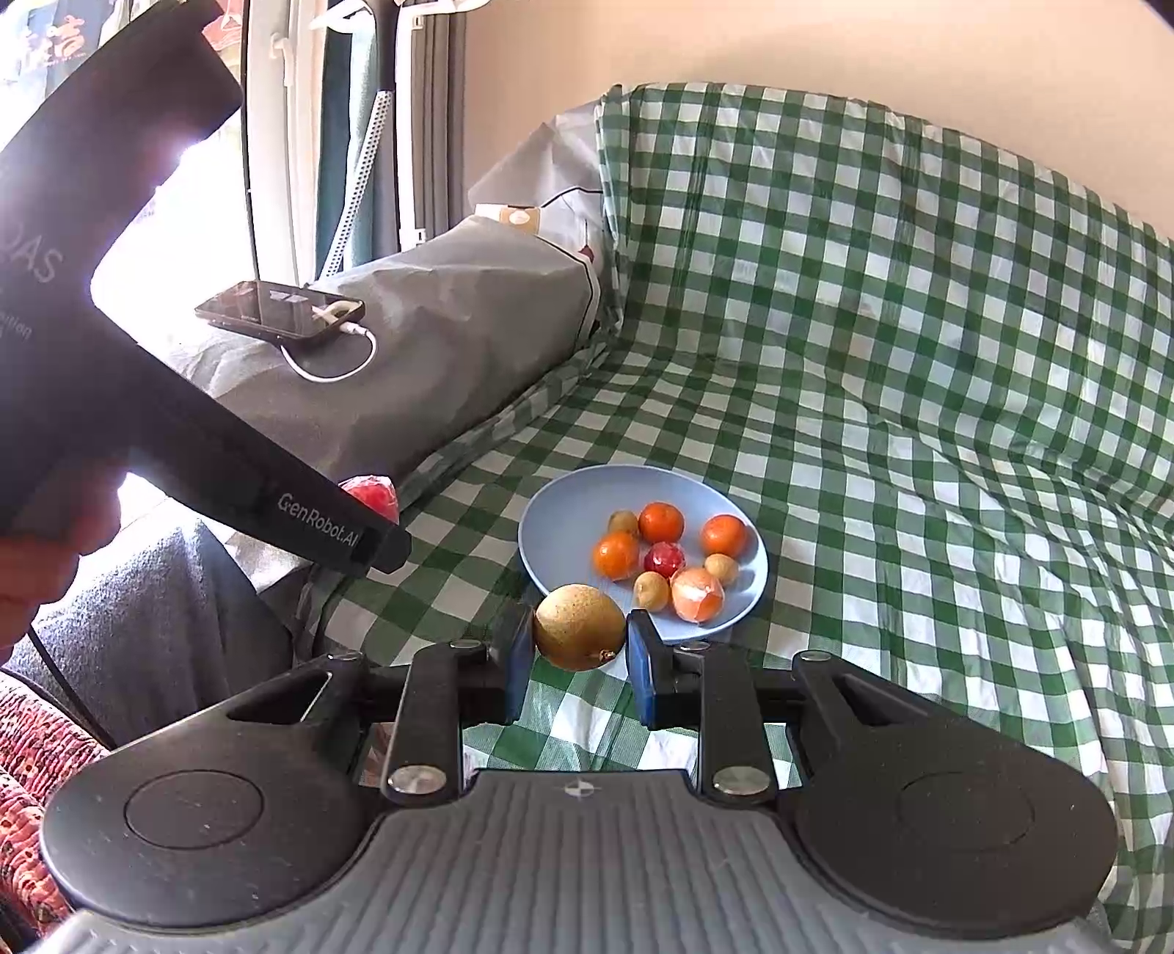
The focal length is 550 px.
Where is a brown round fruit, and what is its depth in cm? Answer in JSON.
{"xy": [580, 626], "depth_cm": 12.9}
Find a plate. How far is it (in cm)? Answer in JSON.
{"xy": [558, 507], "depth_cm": 45.9}
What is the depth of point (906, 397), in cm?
65.6
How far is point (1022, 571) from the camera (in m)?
0.434
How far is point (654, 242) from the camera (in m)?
0.726
